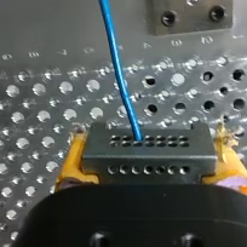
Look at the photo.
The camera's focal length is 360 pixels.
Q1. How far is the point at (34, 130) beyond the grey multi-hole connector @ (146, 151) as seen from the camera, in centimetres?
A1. Estimated 16.3 centimetres.

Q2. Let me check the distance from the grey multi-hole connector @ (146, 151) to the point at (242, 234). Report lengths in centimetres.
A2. roughly 5.0 centimetres

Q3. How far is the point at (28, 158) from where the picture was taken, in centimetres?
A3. That's 28.6 centimetres.

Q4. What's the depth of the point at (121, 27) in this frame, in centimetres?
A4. Roughly 24.5 centimetres from the viewpoint.

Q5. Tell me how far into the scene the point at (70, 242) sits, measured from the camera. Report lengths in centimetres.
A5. Close to 7.2 centimetres.

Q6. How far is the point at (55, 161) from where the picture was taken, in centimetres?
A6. I'd estimate 28.3 centimetres.

